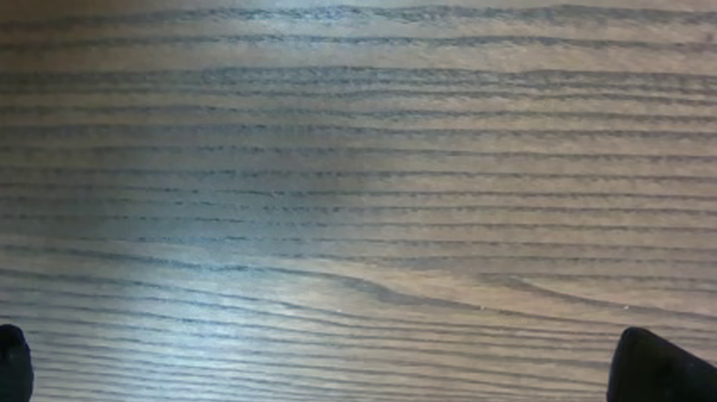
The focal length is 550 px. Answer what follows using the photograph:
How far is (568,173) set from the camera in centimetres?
20.5

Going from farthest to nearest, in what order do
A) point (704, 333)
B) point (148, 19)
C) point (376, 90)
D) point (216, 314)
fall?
point (704, 333), point (216, 314), point (376, 90), point (148, 19)

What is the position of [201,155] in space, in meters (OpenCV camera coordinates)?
(-0.049, -0.014, 0.167)

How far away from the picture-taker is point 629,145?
0.678 feet

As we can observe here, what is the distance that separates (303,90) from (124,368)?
0.387ft

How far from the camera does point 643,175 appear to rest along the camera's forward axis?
0.214 meters

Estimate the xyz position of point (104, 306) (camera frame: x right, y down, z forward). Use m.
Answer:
(-0.086, 0.035, 0.181)

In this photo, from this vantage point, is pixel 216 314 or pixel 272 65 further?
pixel 216 314

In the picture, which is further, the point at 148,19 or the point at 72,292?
the point at 72,292

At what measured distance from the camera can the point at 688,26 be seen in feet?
0.628

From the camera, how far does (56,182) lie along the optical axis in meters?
0.159

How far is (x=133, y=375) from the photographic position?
196 millimetres

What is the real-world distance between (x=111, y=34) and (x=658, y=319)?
0.799 ft

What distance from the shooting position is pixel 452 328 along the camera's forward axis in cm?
22.4

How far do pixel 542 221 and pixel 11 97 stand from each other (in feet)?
0.597

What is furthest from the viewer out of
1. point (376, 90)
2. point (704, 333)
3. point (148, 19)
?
point (704, 333)

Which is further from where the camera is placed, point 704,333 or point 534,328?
point 704,333

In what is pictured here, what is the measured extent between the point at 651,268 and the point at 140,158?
0.668ft

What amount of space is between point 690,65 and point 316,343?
16.6cm

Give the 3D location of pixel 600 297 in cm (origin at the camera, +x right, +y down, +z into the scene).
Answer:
(9.8, 3.9, 23.6)

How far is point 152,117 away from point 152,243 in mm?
43

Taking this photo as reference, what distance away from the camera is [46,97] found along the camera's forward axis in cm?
14.8

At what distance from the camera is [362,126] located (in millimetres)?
177
